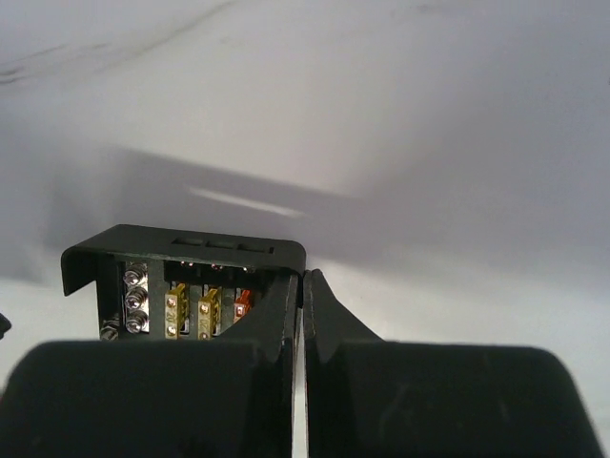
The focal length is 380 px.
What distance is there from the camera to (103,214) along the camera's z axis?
0.576ft

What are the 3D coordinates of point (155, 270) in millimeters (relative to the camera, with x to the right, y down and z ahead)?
(-61, 16, 149)

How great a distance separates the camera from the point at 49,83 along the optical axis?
0.163m

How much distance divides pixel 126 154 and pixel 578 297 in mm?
203

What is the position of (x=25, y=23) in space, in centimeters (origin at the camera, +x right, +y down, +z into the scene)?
(-12.0, -8.8, 15.8)

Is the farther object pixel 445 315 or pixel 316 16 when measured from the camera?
pixel 445 315

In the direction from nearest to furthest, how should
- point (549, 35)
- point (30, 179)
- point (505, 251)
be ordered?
point (549, 35)
point (505, 251)
point (30, 179)

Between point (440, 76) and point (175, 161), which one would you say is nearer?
point (440, 76)

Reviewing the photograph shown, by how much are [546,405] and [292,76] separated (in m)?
0.142

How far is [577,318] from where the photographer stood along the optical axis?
0.509 feet

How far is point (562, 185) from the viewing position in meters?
0.143

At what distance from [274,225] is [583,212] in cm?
12.4

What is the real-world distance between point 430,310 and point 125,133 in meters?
0.155

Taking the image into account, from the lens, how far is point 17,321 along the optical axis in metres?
0.200

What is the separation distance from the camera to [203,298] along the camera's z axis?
0.149 meters

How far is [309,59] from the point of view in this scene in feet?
0.476

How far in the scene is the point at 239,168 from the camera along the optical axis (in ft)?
0.526

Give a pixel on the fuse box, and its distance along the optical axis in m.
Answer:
[181, 253], 0.142 m
